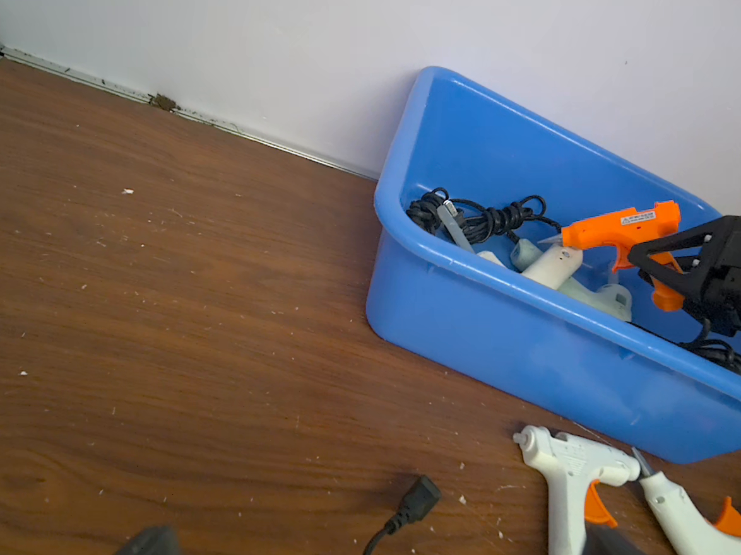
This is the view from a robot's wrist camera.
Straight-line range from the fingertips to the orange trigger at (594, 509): 304 millimeters.
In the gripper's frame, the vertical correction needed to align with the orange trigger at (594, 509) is 196 millimeters down.
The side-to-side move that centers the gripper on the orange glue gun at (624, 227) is 243 millimeters right.
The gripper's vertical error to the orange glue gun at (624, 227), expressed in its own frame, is 44 millimeters down.
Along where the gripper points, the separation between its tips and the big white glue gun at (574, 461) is 177 millimeters.
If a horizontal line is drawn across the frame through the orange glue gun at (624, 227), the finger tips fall below it.
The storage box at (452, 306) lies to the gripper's right.
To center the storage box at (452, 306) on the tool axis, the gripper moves 59 millimeters right and 60 millimeters down.
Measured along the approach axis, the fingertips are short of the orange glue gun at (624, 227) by 326 millimeters.
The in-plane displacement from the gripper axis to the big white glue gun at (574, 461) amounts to 158 millimeters right and 171 millimeters down.
